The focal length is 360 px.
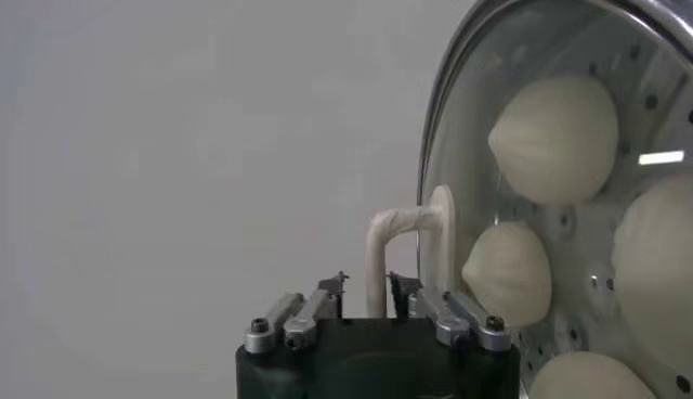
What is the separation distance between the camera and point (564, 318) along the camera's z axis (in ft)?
0.741

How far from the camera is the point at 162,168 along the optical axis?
46.8cm

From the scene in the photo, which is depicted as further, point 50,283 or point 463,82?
point 50,283

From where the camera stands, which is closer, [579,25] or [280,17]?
[579,25]

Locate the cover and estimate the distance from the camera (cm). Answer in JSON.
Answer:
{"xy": [460, 130], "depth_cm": 26.6}

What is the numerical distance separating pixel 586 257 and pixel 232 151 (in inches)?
16.19

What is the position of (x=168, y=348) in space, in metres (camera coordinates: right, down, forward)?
(-0.237, 0.194, 0.465)

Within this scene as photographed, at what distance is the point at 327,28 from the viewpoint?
48.8cm

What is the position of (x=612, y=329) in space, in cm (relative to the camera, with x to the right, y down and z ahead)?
(14.2, 6.8, 18.9)

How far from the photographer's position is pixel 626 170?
0.178m

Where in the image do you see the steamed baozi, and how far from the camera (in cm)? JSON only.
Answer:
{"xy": [552, 139], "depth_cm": 18.2}

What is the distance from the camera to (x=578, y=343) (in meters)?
0.214

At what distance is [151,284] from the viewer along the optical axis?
0.464 m

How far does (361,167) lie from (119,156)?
1.045ft

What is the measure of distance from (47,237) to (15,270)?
5.5cm

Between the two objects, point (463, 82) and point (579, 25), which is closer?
point (579, 25)

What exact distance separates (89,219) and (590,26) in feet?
1.811

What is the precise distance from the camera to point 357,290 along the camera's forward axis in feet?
1.600

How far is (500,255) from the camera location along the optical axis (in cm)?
25.0
